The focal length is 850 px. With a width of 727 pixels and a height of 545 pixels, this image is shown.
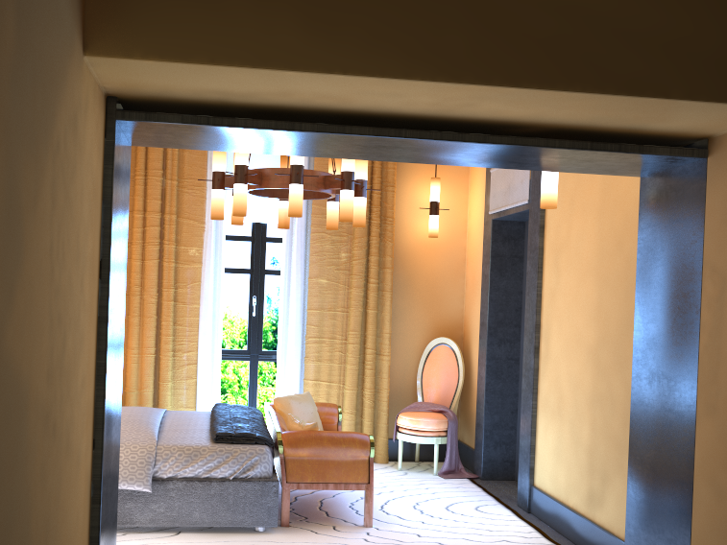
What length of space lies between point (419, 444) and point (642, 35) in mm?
5135

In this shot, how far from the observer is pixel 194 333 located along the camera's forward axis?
288 inches

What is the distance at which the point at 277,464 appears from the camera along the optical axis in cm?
572

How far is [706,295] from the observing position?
11.9 feet

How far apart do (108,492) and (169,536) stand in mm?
1659

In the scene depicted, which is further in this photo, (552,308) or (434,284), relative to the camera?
(434,284)

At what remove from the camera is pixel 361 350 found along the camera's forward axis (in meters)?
7.57

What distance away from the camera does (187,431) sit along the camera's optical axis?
215 inches

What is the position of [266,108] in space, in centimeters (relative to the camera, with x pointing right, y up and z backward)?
(-39, 65, -340)

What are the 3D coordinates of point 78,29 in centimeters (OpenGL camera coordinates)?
(-88, 75, -261)

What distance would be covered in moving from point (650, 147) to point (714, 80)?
1.87 feet

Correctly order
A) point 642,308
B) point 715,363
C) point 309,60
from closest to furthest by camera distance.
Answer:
point 309,60 → point 715,363 → point 642,308

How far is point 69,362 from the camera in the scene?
2646 mm

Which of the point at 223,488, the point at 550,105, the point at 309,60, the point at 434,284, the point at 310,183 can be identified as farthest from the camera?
the point at 434,284

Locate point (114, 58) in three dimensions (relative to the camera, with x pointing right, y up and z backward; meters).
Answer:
(-0.80, 0.69, -2.74)

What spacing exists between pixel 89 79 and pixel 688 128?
2323 mm

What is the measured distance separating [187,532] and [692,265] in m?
3.23

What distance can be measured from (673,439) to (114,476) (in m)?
2.46

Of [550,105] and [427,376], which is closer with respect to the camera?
[550,105]

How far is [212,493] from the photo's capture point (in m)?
5.03

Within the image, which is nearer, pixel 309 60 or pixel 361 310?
pixel 309 60

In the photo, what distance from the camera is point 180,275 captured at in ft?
24.0

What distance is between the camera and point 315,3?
9.36 ft
